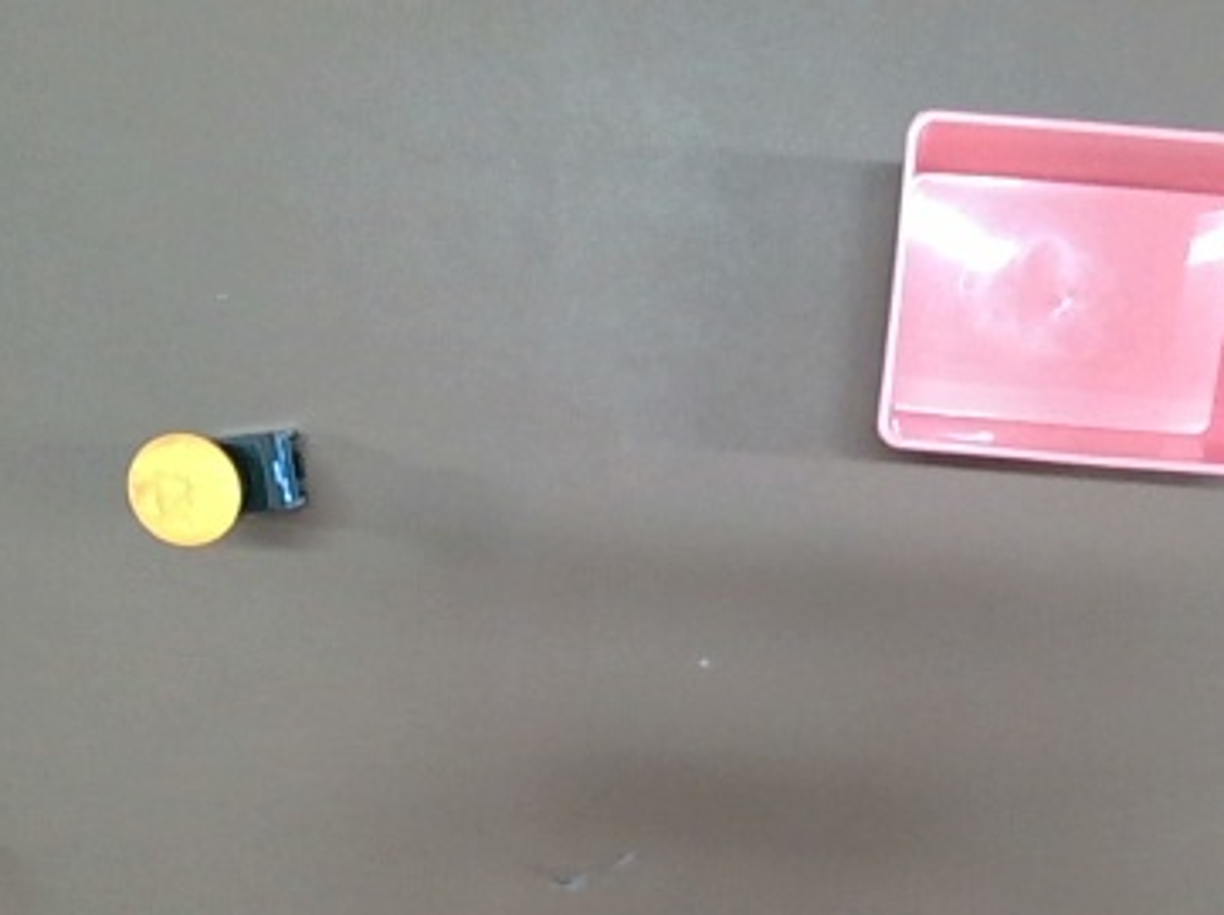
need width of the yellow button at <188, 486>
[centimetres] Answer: Something like 3.9 cm.
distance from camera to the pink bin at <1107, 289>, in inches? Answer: About 19.6 in from the camera.
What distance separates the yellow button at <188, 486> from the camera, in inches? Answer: Maybe 18.0 in.
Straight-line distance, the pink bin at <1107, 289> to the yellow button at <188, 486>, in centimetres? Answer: That's roughly 34.5 cm.
